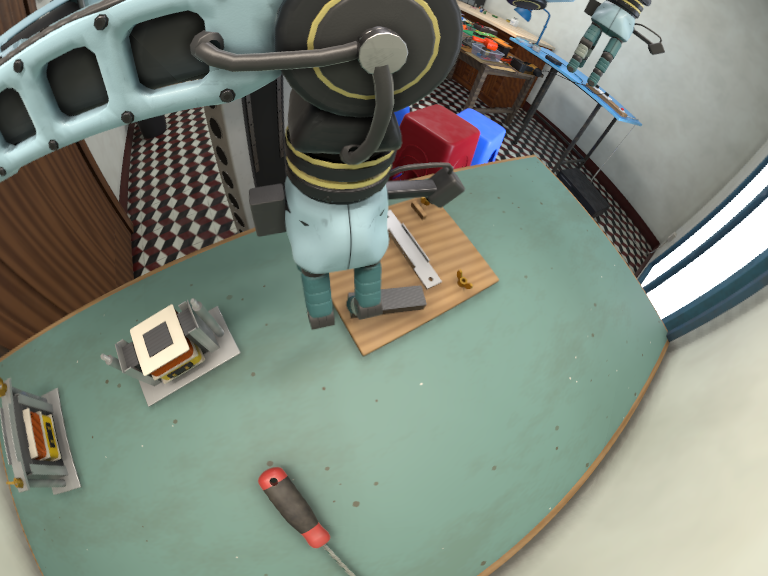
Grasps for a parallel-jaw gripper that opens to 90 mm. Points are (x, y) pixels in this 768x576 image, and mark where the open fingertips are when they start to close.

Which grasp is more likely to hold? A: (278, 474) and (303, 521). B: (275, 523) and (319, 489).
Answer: B

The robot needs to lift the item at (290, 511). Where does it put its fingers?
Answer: [[277, 516], [315, 494]]

